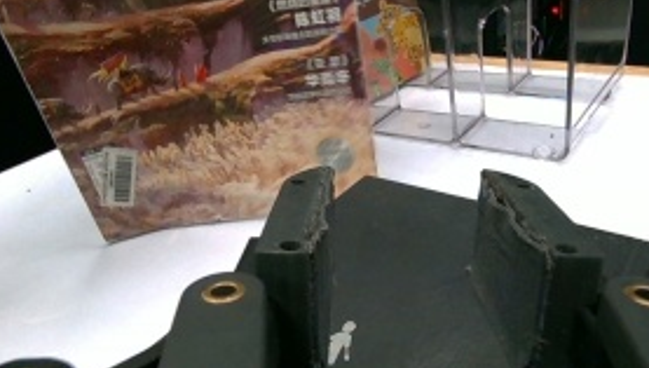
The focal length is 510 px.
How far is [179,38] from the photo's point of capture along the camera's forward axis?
287 mm

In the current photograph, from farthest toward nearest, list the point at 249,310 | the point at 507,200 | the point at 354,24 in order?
the point at 354,24 → the point at 507,200 → the point at 249,310

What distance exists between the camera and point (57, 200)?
16.77 inches

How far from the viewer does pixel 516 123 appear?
374 mm

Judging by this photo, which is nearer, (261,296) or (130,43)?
(261,296)

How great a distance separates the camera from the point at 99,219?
0.337 m

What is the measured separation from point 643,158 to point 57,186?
1.481ft

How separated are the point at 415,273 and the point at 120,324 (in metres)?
0.164

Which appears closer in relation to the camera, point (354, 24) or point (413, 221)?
point (413, 221)

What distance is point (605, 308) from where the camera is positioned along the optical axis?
6.6 cm

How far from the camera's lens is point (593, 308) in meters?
0.072

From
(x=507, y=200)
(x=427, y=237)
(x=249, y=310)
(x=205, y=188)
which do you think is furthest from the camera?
(x=205, y=188)

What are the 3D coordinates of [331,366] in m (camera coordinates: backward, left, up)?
(-0.172, -0.003, -0.062)

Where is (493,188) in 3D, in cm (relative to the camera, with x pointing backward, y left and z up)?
(-9.6, -3.3, -0.1)

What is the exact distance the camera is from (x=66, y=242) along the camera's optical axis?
361 mm

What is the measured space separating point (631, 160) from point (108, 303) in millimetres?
323

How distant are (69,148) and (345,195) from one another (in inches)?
6.73

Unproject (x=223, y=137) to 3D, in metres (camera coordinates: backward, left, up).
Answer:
(-0.311, 0.059, 0.028)

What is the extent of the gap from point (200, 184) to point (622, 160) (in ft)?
0.871

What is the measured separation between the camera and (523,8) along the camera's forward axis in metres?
0.398

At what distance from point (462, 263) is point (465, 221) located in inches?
1.15

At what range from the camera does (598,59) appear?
32.9 centimetres

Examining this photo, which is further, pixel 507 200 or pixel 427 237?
pixel 427 237
